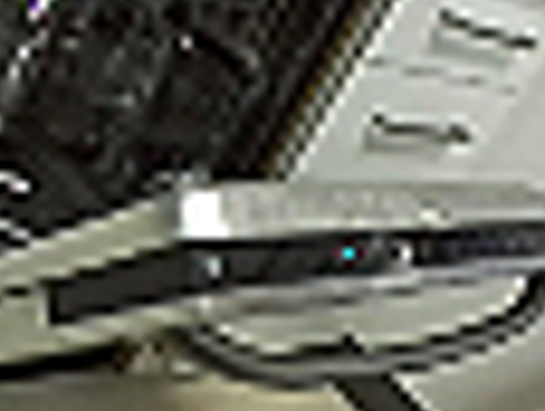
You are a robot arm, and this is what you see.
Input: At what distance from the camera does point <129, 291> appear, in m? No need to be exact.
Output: The camera is 0.52 m from point <129, 291>.
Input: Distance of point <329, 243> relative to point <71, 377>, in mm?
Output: About 959 mm apart.
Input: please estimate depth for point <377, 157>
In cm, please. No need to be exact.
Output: Roughly 135 cm from the viewpoint.
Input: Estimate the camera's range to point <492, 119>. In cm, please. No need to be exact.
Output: About 149 cm.
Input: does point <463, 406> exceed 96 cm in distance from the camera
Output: yes
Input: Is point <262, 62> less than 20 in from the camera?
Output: no
